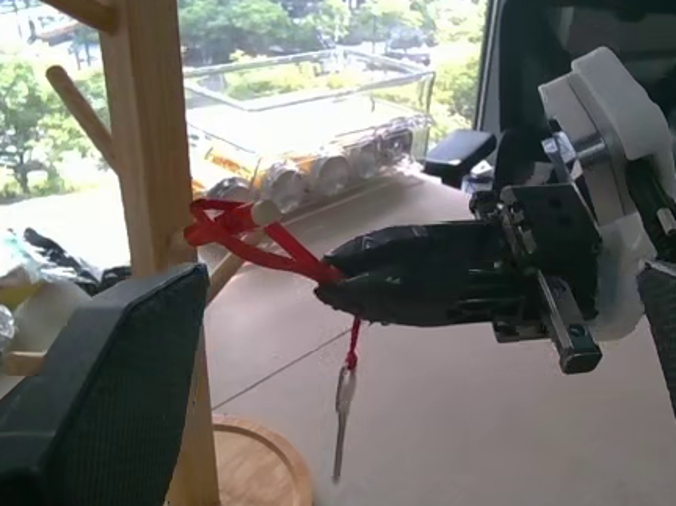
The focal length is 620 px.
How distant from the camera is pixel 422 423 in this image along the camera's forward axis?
404mm

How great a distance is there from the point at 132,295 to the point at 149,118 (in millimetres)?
161

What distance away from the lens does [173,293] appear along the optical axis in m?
0.086

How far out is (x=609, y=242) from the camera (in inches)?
8.55

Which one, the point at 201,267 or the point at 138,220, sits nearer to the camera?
the point at 201,267

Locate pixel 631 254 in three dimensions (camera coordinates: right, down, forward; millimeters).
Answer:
(104, 1, 213)

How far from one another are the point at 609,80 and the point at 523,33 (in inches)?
30.80

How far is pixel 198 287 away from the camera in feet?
0.312

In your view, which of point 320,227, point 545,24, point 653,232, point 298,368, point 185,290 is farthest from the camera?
point 545,24

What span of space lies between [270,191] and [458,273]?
16.27 inches

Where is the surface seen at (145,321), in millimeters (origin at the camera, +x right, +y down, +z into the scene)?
(-24, 9, 77)

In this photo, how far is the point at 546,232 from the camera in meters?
0.214

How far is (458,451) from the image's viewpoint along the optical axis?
382 millimetres

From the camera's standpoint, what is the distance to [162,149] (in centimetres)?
23.3

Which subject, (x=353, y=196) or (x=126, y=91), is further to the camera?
(x=353, y=196)

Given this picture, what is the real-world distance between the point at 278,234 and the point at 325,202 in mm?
463

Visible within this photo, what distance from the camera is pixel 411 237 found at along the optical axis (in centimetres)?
22.9
